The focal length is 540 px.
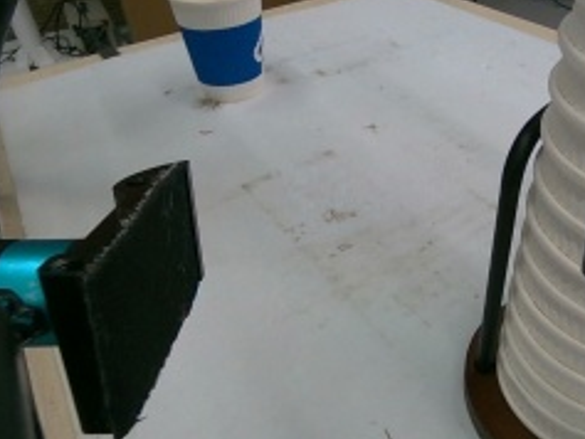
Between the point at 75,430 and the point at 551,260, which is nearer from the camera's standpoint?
the point at 551,260

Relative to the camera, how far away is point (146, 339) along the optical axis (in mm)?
90

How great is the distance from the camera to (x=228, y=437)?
0.777ft

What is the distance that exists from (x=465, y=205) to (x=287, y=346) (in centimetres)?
15.1

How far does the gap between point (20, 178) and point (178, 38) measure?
0.930 feet

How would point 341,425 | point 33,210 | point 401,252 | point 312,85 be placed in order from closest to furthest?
point 341,425 < point 401,252 < point 33,210 < point 312,85

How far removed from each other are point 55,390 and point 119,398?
21.8 cm

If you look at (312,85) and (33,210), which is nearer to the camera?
(33,210)

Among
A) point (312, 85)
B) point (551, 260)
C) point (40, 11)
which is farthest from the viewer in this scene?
point (40, 11)

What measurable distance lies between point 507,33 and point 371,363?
451 millimetres

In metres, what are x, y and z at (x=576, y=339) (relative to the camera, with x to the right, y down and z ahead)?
(0.092, 0.039, 0.163)

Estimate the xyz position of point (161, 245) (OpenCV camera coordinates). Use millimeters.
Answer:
(-23, 5, 98)

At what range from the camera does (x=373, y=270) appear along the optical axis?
0.304 meters

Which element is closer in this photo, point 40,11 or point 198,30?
point 198,30

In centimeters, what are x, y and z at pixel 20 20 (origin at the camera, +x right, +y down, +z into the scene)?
(-99.9, -73.9, 210.3)

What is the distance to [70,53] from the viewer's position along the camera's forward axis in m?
2.217

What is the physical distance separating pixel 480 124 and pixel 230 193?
20.5 centimetres

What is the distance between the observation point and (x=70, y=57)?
219.4 cm

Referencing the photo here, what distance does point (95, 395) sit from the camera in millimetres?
78

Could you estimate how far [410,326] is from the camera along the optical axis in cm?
26.8

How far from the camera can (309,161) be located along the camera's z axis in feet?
1.320

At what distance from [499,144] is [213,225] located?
218mm

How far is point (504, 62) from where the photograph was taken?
0.503 meters
